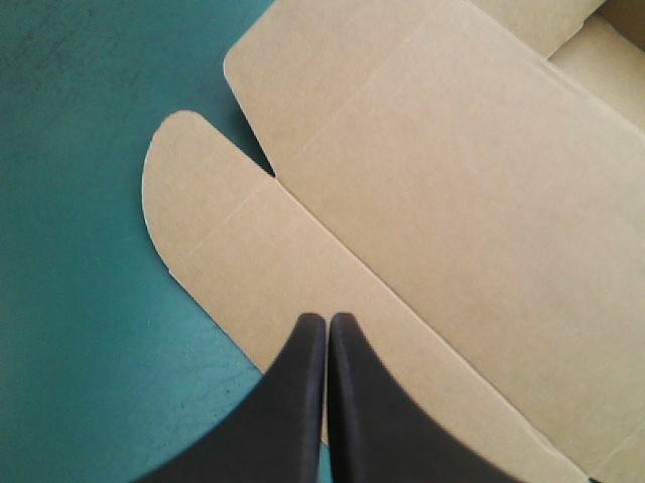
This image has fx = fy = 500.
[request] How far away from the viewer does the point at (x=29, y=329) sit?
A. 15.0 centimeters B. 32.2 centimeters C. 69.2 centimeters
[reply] B. 32.2 centimeters
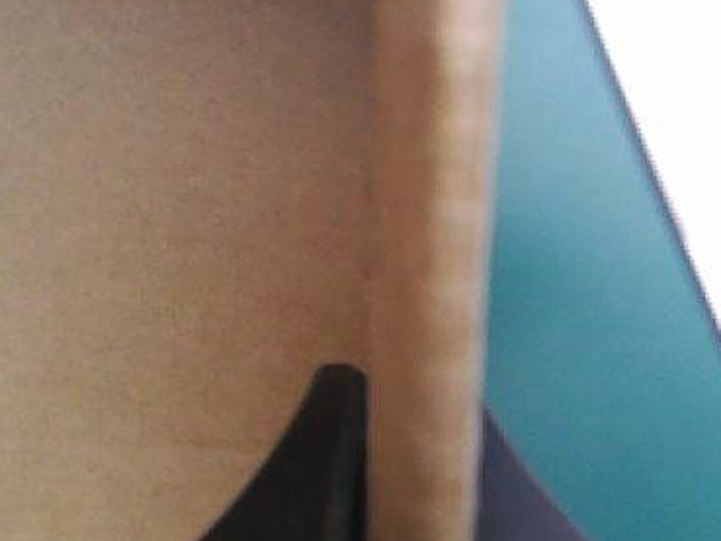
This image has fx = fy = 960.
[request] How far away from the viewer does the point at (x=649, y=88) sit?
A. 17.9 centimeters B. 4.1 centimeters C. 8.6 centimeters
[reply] A. 17.9 centimeters
